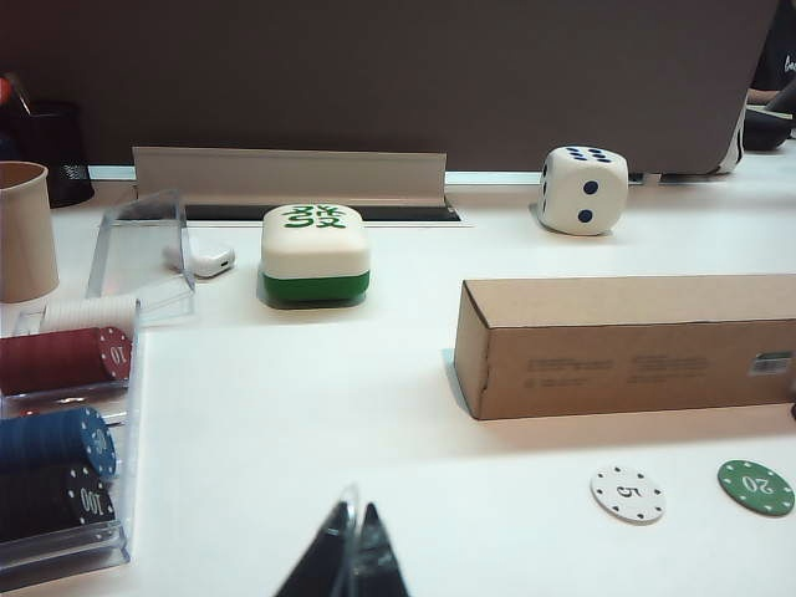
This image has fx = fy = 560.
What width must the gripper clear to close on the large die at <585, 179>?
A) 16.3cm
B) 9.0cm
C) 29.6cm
B)
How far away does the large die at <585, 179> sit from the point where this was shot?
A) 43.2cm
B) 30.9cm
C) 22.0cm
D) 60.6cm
D)
